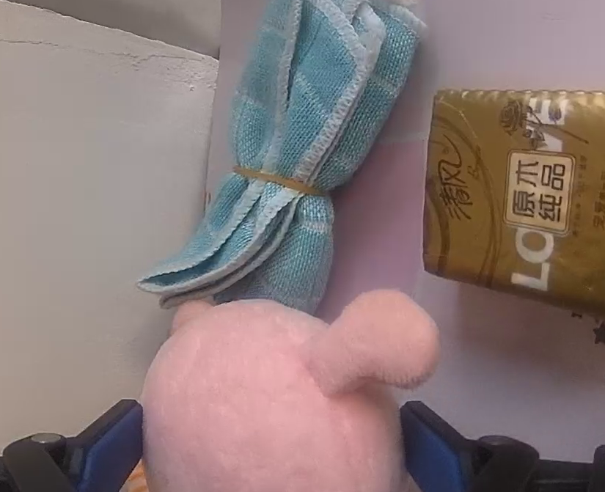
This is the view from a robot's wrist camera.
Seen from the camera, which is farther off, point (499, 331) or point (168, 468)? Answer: point (499, 331)
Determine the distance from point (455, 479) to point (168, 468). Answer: 6.1cm
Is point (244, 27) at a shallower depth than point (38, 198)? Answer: no
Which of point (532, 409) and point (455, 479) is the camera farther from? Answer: point (532, 409)
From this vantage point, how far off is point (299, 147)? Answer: 18.3cm
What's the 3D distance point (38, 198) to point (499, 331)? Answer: 19.5cm
